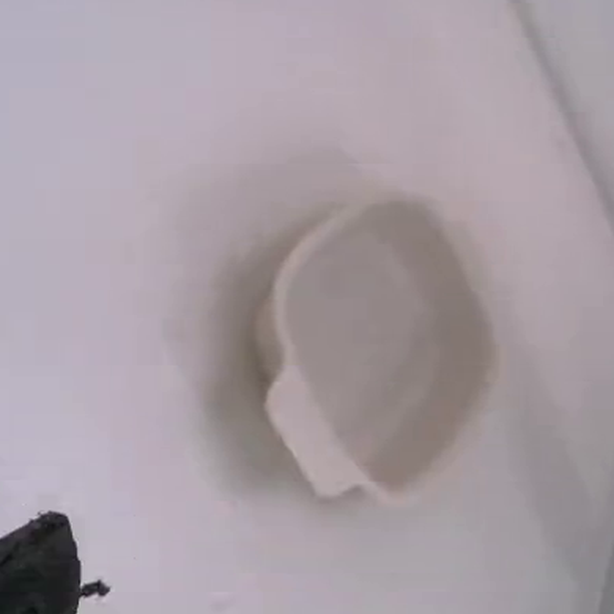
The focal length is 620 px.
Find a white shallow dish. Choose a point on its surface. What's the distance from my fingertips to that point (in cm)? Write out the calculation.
Where the fingertips would meet: at (378, 543), depth ≈ 9.5 cm
White shallow dish: at (373, 337), depth ≈ 38.1 cm
Ahead = object depth - fingertip depth = 38.1 - 9.5 = 28.6 cm
Right of the fingertips ≈ -0.2 cm
Down from the fingertips ≈ -2.4 cm
Straight-line distance = √(ahead² + right² + down²) = √(28.6² + (-0.2)² + (-2.4)²) = 28.7 cm
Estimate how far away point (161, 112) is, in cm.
30.5
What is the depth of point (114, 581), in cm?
22.4
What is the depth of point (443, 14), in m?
0.631
